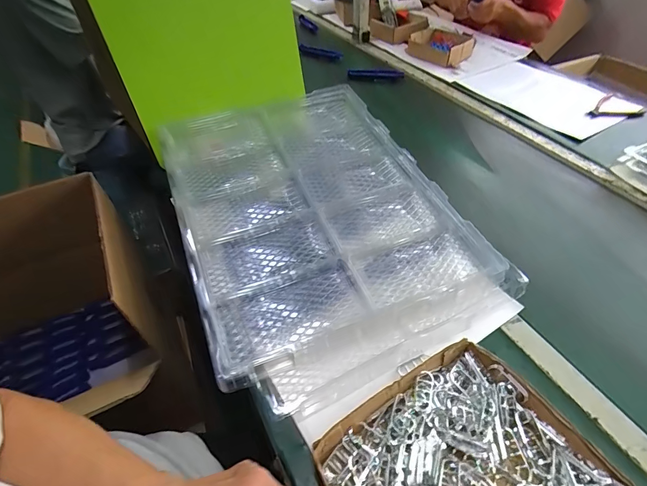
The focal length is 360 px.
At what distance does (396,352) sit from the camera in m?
0.496

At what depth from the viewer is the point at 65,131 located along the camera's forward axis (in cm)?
122.9

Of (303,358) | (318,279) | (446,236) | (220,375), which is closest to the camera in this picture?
(220,375)

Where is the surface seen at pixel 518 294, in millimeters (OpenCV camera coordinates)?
(301, 79, 559)

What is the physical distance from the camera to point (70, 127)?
4.000ft

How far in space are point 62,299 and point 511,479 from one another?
0.981m

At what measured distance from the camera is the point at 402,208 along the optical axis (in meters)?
0.624

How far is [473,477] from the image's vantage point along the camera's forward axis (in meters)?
0.395

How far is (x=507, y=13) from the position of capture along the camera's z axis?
1191 millimetres

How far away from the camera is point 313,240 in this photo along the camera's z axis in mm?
582

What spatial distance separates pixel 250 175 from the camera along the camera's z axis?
0.681 m

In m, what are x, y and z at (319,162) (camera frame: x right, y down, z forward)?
(-0.008, -0.157, 0.712)

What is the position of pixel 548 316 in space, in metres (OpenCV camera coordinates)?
(0.510, 0.166, 0.823)

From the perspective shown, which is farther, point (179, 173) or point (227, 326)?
point (179, 173)

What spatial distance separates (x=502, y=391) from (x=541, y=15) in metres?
1.356

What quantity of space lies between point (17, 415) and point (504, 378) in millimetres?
543

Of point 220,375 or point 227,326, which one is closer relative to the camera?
point 220,375

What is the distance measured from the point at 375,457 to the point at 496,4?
133.5 cm

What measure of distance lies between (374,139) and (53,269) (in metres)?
0.792

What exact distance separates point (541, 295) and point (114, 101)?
1297mm

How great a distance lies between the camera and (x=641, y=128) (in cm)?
88.5

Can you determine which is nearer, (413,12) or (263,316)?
(263,316)

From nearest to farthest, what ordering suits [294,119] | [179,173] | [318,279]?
[318,279] → [179,173] → [294,119]
